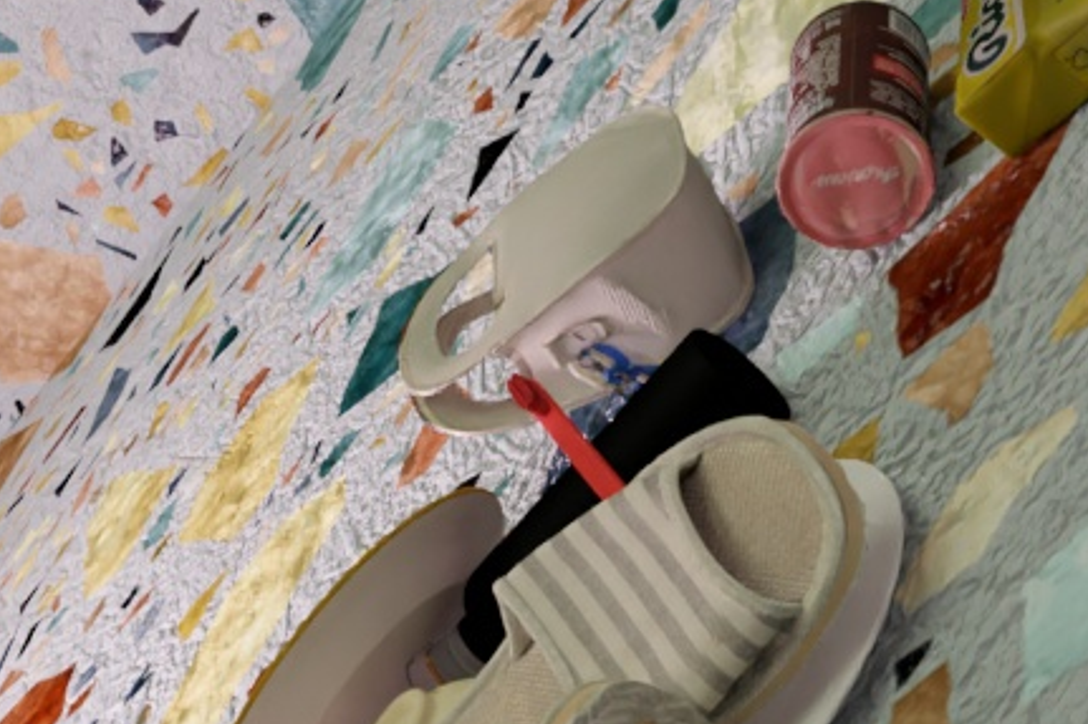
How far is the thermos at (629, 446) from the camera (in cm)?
111.0
